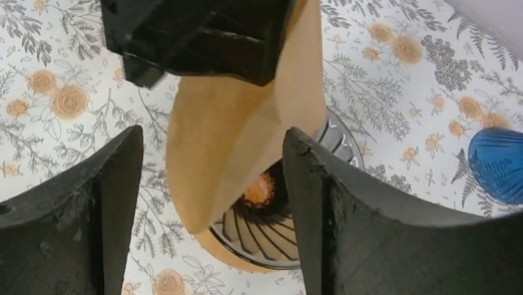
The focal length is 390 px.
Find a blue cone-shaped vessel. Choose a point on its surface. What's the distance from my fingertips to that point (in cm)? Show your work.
Where the fingertips would meet: at (212, 137), depth ~ 14.9 cm
Blue cone-shaped vessel: at (503, 155), depth ~ 45.3 cm
Ahead = object depth - fingertip depth = 45.3 - 14.9 = 30.4 cm
Right of the fingertips ~ 33.5 cm
Down from the fingertips ~ 5.7 cm
Straight-line distance = sqrt(ahead**2 + right**2 + down**2) = sqrt(30.4**2 + 33.5**2 + 5.7**2) = 45.6 cm
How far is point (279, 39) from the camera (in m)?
0.164
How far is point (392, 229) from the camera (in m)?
0.060
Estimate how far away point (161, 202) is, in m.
0.412
